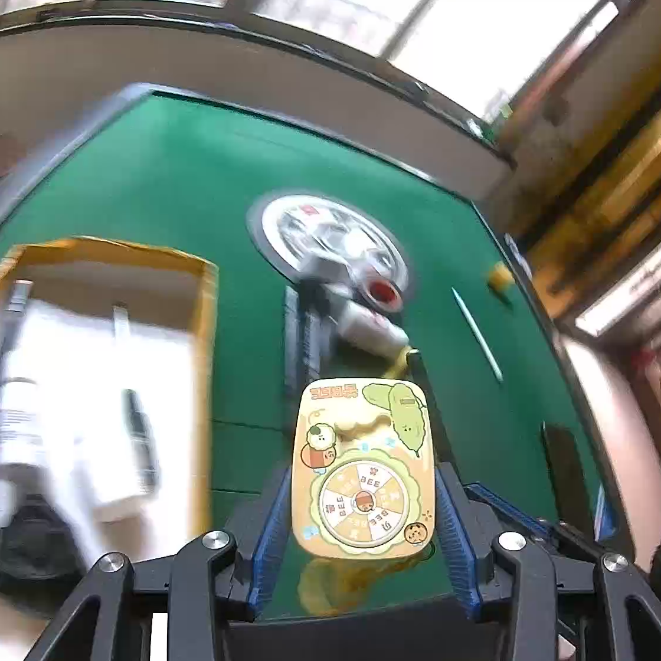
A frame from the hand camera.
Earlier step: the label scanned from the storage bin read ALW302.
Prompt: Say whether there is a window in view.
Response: Yes, there are bright windows at the top of the photo.

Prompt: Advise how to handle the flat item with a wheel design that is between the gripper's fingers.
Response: Grip it gently by its two sides and keep it steady, so it doesn't slip or get crushed.

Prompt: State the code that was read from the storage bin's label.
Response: The storage bin's label read ALW302.

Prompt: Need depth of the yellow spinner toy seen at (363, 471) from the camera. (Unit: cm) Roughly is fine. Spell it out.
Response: Eleven centimetres.

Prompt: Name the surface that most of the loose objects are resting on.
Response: They are resting on a green tabletop with a dark edge.

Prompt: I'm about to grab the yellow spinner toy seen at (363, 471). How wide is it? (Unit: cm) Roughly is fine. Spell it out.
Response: Five centimetres.

